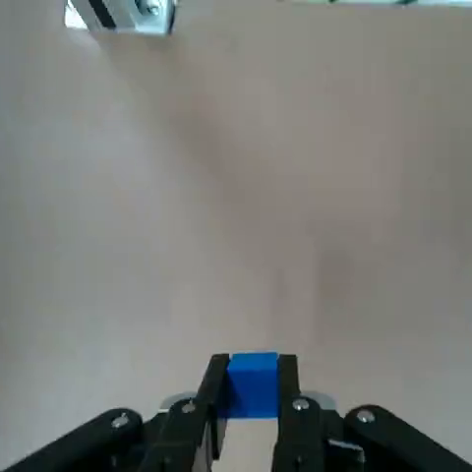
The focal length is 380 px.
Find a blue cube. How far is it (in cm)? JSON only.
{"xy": [253, 383], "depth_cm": 13.2}
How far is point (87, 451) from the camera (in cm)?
9.0
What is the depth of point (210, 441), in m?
0.112
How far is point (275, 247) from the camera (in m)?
0.257
